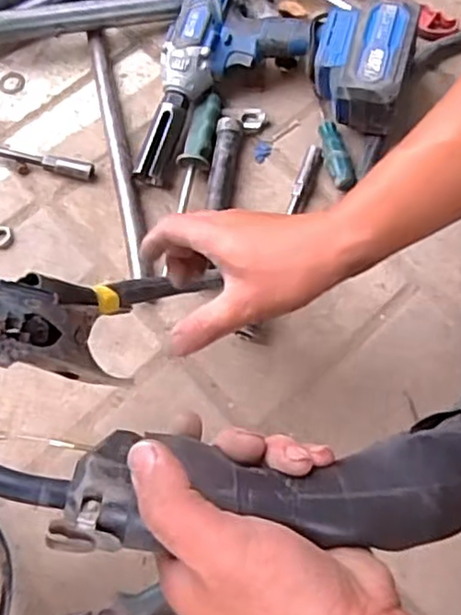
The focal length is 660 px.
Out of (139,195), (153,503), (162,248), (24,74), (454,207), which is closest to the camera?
(153,503)

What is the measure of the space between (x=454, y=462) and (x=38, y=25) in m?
0.575

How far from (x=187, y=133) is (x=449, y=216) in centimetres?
32.8

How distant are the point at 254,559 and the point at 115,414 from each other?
31.2 cm

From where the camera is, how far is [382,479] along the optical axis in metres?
0.315

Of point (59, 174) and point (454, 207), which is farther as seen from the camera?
point (59, 174)

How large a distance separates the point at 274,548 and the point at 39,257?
1.348 ft

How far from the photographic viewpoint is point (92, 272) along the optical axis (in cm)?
60.5

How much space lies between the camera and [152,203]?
631 millimetres

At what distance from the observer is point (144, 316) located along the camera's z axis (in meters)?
0.587

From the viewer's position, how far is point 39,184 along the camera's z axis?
639 millimetres

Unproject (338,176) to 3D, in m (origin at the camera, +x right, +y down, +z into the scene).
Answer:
(0.098, -0.122, 0.599)

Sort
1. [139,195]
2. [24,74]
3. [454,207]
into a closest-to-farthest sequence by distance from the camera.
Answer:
[454,207] → [139,195] → [24,74]

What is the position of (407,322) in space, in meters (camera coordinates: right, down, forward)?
(0.150, 0.009, 0.577)

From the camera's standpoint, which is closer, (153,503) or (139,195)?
(153,503)

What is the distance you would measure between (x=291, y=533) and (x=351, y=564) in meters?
0.030

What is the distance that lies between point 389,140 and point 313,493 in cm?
41.3

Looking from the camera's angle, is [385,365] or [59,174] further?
[59,174]

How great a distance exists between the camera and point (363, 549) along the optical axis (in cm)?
30.5

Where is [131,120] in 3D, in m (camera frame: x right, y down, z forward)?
(-0.104, -0.197, 0.669)

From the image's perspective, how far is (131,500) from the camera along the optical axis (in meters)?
0.290

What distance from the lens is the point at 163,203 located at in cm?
63.3

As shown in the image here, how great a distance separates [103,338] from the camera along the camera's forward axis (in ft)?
1.922
